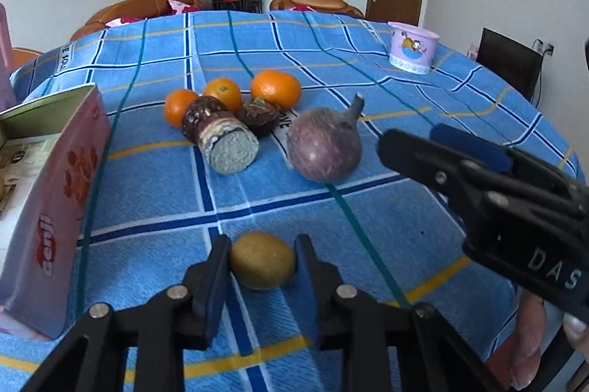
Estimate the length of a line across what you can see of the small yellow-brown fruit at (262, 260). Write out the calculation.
True span ≈ 2.5 cm
Edges: (262, 231), (262, 290)
Span in pixels = 290 - 231 = 59 px
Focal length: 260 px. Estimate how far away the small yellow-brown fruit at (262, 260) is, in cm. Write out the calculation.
Distance = focal length × true span / span in pixels = 260 × 2.5 / 59 = 11.0 cm
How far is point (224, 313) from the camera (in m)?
0.10
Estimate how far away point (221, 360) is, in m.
0.09
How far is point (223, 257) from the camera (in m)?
0.10
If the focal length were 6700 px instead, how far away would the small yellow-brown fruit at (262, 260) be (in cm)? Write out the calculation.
Distance = focal length × true span / span in pixels = 6700 × 2.5 / 59 = 283.9 cm
